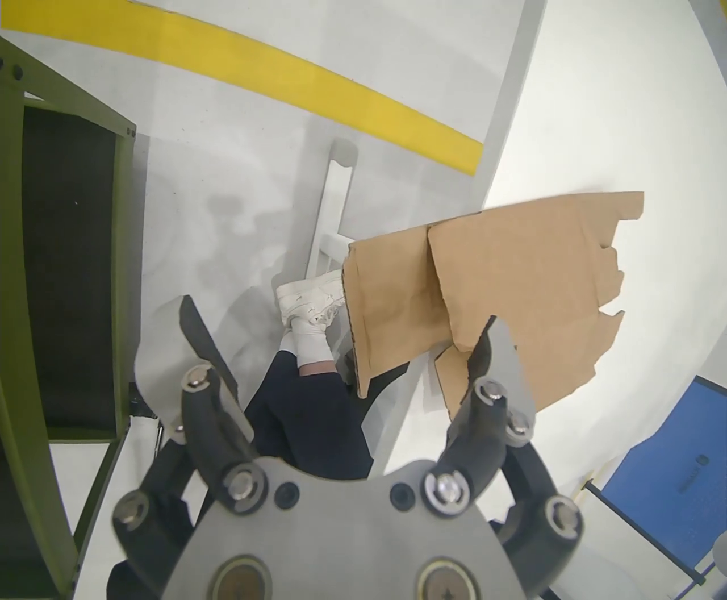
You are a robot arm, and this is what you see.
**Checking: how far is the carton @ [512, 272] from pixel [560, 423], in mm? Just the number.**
276

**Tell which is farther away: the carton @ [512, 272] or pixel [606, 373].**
pixel [606, 373]

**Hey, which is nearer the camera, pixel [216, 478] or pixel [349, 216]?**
pixel [216, 478]

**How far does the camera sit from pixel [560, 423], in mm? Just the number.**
311

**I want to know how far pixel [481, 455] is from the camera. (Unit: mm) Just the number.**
68

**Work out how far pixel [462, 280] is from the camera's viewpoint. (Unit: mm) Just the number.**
144

